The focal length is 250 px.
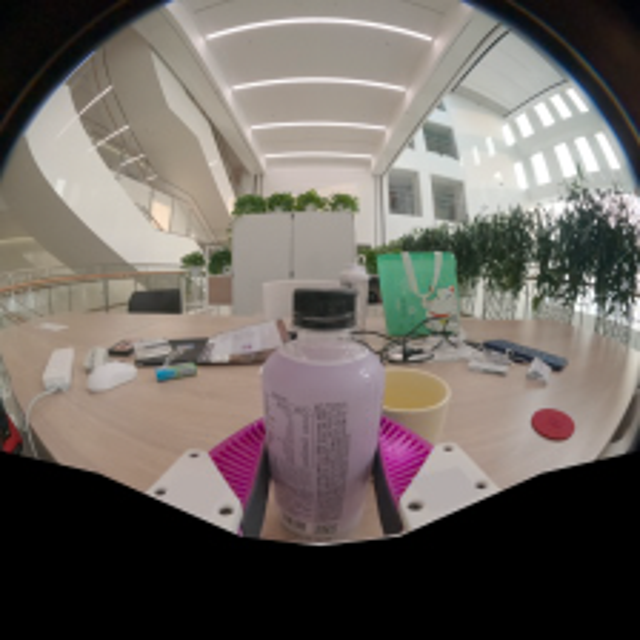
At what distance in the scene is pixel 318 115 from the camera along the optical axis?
15.826 ft

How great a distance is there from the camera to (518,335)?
2.348 ft

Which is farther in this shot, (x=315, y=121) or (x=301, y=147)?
(x=301, y=147)

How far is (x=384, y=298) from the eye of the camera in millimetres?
764

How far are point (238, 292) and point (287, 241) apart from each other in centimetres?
90.7

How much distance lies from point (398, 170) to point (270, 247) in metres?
5.802

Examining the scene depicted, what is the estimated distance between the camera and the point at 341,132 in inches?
222.46

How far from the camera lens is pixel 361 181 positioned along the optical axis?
280.72 inches

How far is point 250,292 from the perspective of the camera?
310.4cm

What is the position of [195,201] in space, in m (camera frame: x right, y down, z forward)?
(-3.380, -3.147, 5.544)

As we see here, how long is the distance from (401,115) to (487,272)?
4.459 metres

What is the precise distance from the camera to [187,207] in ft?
16.879

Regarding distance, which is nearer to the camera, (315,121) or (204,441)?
(204,441)

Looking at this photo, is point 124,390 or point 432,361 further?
point 432,361

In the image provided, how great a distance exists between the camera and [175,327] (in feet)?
2.715

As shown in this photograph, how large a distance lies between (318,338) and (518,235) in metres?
3.253

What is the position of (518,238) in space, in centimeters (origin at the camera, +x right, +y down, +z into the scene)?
(234.0, -95.1, 212.9)

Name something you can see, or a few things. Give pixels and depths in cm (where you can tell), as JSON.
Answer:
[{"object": "clear plastic bottle", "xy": [321, 424]}, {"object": "red disc", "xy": [552, 424]}, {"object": "yellow cup", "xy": [415, 401], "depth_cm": 24.5}, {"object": "green tote bag", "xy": [418, 290], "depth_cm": 71.8}, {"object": "light wooden table", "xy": [172, 415], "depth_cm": 27.4}]
